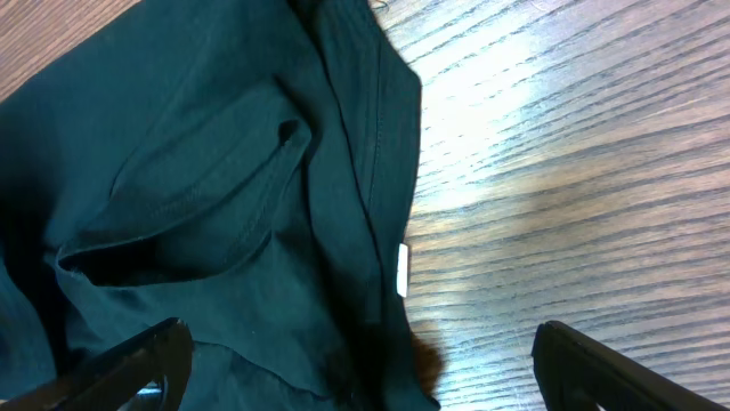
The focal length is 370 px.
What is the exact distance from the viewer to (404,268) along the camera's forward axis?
183 mm

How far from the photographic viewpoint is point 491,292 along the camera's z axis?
17.1 cm

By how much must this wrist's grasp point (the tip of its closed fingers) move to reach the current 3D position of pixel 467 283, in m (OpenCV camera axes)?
(0.050, 0.003, 0.080)

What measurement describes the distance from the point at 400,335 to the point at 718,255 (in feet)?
0.440

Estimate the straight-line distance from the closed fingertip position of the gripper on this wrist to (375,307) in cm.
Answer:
9.4

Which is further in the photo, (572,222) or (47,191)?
(47,191)

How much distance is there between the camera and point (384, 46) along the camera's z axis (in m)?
0.171

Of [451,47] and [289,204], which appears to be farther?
[289,204]

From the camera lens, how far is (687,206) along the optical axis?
0.465ft

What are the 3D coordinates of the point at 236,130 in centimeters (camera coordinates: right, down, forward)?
(-6.5, -3.8, 19.2)

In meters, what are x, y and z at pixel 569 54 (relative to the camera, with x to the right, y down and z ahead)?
(0.084, -0.060, 0.148)

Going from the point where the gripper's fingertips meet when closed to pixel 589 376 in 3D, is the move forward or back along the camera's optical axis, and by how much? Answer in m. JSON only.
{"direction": "back", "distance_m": 0.022}

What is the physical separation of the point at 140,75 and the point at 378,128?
150mm

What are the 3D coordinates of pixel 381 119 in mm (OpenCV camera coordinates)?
(9, -40, 176)

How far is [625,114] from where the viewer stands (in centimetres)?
14.5

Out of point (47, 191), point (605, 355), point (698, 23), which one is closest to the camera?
point (605, 355)

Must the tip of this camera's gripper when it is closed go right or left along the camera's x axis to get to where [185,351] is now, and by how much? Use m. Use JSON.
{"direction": "left", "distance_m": 0.044}

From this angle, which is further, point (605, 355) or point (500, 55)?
point (500, 55)

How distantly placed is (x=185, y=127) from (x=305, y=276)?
108 millimetres

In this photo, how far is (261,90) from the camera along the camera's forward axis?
0.184 m

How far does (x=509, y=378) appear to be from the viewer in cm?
17.3

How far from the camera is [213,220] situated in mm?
206

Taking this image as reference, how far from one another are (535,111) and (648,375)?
0.383 feet

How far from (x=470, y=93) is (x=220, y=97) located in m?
0.127

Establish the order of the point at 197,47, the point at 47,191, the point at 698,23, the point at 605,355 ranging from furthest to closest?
the point at 47,191 > the point at 197,47 > the point at 698,23 > the point at 605,355

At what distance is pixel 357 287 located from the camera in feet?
0.619
